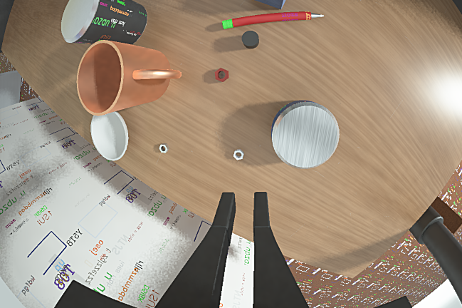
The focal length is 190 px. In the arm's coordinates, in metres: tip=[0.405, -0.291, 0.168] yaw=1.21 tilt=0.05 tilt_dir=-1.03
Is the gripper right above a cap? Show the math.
Cap: at (250, 39)
Spot straight below the gripper: (254, 141)
Offset right in the picture ≈ 0.001 m
Offset up in the picture ≈ 0.132 m
Picture right, in the arm's axes = (cos(yaw), sin(yaw)) = (cos(1.21), sin(1.21)) = (0.353, 0.936)
Picture up, in the arm's axes = (-sin(yaw), cos(yaw)) = (-0.936, 0.353)
Move = offset right × picture right + offset up × picture up = 0.001 × (0.353, 0.936) + 0.132 × (-0.936, 0.353) = (-0.123, 0.048) m
Goal = tip + move = (0.405, -0.291) + (-0.123, 0.048) = (0.282, -0.243) m
Length of the move = √((-0.123)² + 0.048²) = 0.132 m
Lined up (within 0.02 m)? 0.132 ≥ 0.02, so no
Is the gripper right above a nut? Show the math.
Nut: at (238, 157)
Spot straight below the gripper: (254, 141)
Offset right in the picture ≈ -0.023 m
Offset up in the picture ≈ -0.022 m
Picture right, in the arm's axes = (cos(yaw), sin(yaw)) = (cos(1.21), sin(1.21)) = (0.353, 0.936)
Picture up, in the arm's axes = (-sin(yaw), cos(yaw)) = (-0.936, 0.353)
Move = offset right × picture right + offset up × picture up = -0.023 × (0.353, 0.936) + (-0.022) × (-0.936, 0.353) = (0.012, -0.029) m
Goal = tip + move = (0.405, -0.291) + (0.012, -0.029) = (0.417, -0.320) m
Length of the move = √(0.012² + (-0.029)²) = 0.031 m
Lined up (within 0.02 m)? 0.031 ≥ 0.02, so no
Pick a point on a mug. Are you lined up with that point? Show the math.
Mug: at (107, 75)
Spot straight below the gripper: (254, 141)
Offset right in the picture ≈ -0.187 m
Offset up in the picture ≈ 0.114 m
Picture right, in the arm's axes = (cos(yaw), sin(yaw)) = (cos(1.21), sin(1.21)) = (0.353, 0.936)
Picture up, in the arm's axes = (-sin(yaw), cos(yaw)) = (-0.936, 0.353)
Move = offset right × picture right + offset up × picture up = -0.187 × (0.353, 0.936) + 0.114 × (-0.936, 0.353) = (-0.173, -0.135) m
Goal = tip + move = (0.405, -0.291) + (-0.173, -0.135) = (0.232, -0.426) m
Length of the move = √((-0.173)² + (-0.135)²) = 0.219 m
Lined up (within 0.02 m)? 0.219 ≥ 0.02, so no
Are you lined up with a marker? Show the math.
Marker: at (269, 18)
Spot straight below the gripper: (254, 141)
Offset right in the picture ≈ 0.022 m
Offset up in the picture ≈ 0.161 m
Picture right, in the arm's axes = (cos(yaw), sin(yaw)) = (cos(1.21), sin(1.21)) = (0.353, 0.936)
Picture up, in the arm's axes = (-sin(yaw), cos(yaw)) = (-0.936, 0.353)
Move = offset right × picture right + offset up × picture up = 0.022 × (0.353, 0.936) + 0.161 × (-0.936, 0.353) = (-0.143, 0.077) m
Goal = tip + move = (0.405, -0.291) + (-0.143, 0.077) = (0.262, -0.214) m
Length of the move = √((-0.143)² + 0.077²) = 0.162 m
Lined up (within 0.02 m)? 0.162 ≥ 0.02, so no
